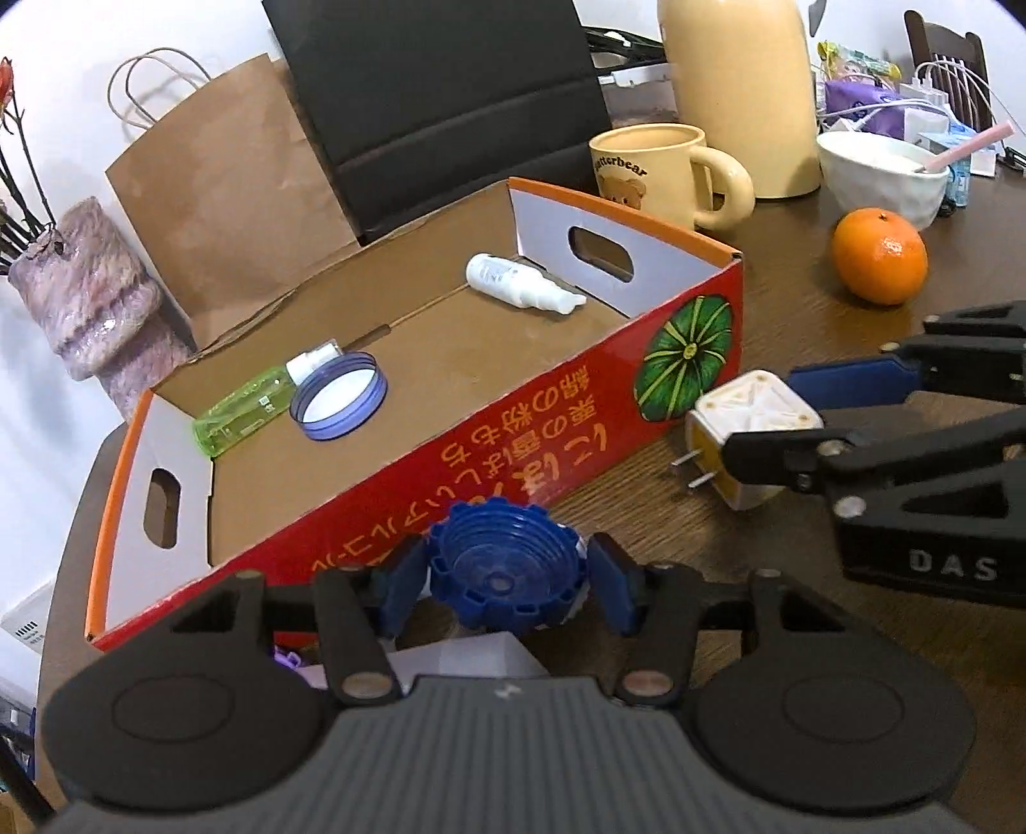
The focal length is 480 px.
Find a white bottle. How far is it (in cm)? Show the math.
Position in the image: (518, 285)
Edges: (517, 306), (532, 267)
Apparent span = sqrt((532 - 517)^2 + (306 - 267)^2) = 42 px
Physical span: about 2.8 cm
Distance from the camera = focal length * physical span / apparent span = 480 * 2.8 / 42 = 32.0 cm
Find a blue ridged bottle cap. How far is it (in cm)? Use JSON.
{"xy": [507, 568], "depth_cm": 14.7}
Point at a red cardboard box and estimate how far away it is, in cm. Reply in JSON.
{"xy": [507, 401], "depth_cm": 15.6}
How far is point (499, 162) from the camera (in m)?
0.380
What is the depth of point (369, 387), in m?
0.284
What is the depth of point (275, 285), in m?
0.399
